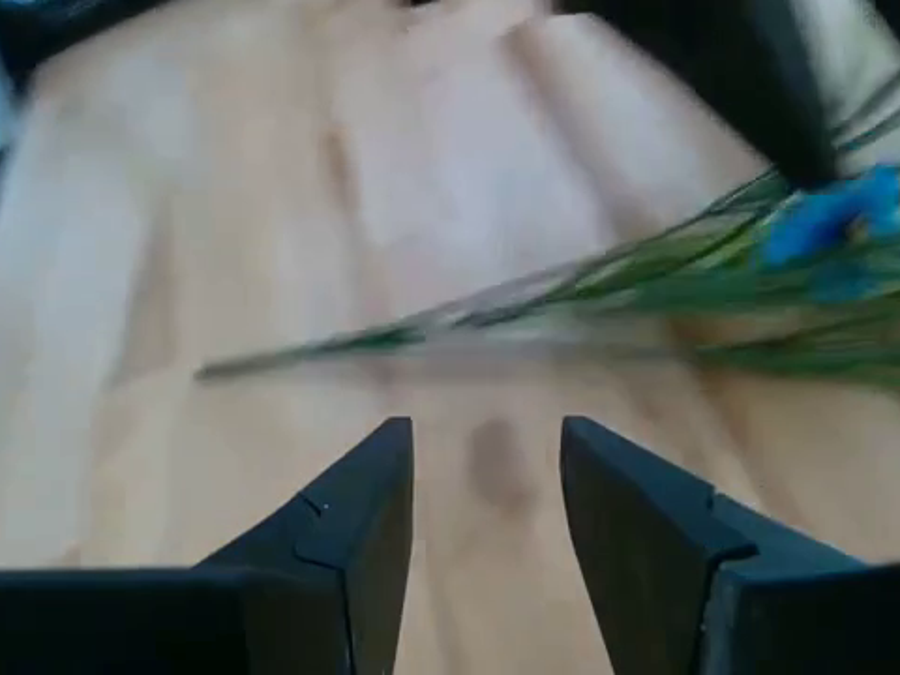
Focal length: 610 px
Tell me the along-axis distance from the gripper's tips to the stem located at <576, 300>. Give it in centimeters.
About 10.5 centimeters, forward only.
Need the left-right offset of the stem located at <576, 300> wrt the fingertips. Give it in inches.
Estimate: 1.4 inches right.
